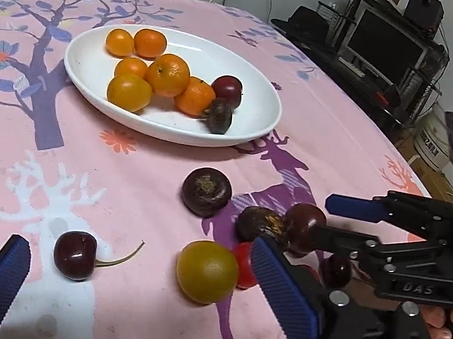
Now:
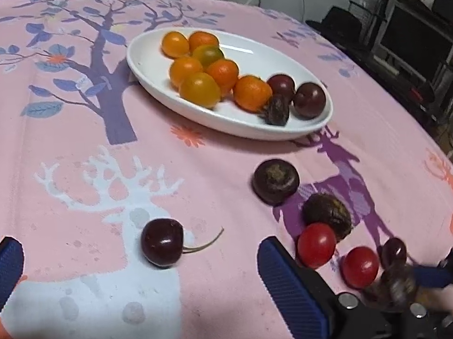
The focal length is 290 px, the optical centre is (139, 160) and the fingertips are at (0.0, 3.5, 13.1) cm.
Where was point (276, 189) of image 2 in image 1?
[204, 201]
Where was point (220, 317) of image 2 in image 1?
[136, 334]
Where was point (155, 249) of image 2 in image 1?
[66, 263]
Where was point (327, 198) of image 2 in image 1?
[261, 213]
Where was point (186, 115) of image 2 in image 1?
[117, 119]
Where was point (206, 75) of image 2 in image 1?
[138, 79]
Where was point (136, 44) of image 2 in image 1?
[77, 42]
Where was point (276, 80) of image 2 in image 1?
[223, 82]
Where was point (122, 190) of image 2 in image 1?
[43, 198]
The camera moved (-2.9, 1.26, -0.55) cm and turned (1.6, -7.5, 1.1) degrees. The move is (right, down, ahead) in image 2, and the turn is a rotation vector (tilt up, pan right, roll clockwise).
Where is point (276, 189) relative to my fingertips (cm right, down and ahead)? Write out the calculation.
In image 1: (204, 201)
Lens distortion: too large to triangulate
Depth by eye ≈ 20.0 cm
Right of the camera ≈ 10.3 cm
Down from the camera ≈ 2.1 cm
Offset = (right, down, depth) - fingertips = (10.3, 2.1, 20.0) - (0.0, 3.5, 13.1) = (10.3, -1.4, 6.9) cm
Between the fingers? no
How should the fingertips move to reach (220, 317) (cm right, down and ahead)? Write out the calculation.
In image 1: (136, 334)
Lens distortion: too large to triangulate
Depth by eye ≈ 14.7 cm
Right of the camera ≈ 4.8 cm
Down from the camera ≈ 9.2 cm
Offset = (right, down, depth) - fingertips = (4.8, 9.2, 14.7) - (0.0, 3.5, 13.1) = (4.8, 5.7, 1.6) cm
Between the fingers? no
